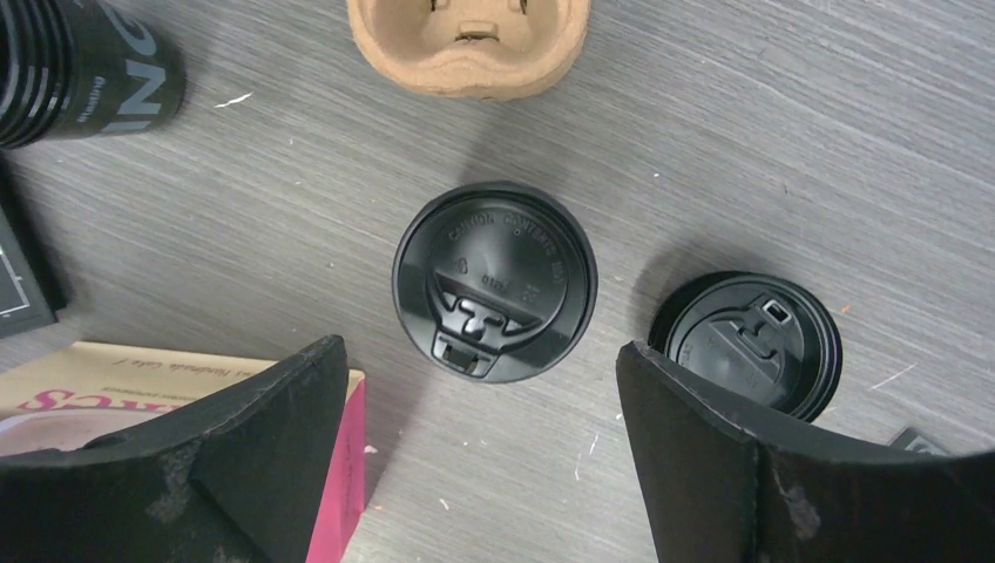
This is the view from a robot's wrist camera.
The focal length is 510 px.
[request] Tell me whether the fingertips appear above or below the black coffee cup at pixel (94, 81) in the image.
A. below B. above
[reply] A.
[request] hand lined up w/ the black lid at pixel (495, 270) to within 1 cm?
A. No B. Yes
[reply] A.
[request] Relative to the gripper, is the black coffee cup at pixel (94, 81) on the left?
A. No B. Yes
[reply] B.
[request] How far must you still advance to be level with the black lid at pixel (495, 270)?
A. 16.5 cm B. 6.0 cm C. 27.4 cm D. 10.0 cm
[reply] B.
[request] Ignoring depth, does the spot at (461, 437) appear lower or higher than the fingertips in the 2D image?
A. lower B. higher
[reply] A.
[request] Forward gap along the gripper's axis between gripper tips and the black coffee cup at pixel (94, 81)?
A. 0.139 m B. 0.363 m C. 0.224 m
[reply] A.
